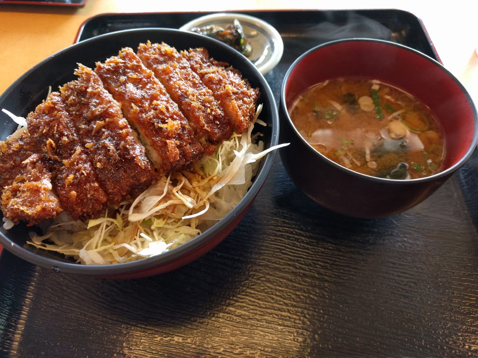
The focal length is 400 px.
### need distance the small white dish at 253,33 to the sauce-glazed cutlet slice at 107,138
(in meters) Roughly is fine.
0.20 m

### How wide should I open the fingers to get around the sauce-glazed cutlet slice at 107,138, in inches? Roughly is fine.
1 in

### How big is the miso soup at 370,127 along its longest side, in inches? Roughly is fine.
4 in

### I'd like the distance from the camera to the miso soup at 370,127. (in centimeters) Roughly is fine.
26 cm

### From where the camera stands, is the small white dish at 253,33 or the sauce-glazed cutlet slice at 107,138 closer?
the sauce-glazed cutlet slice

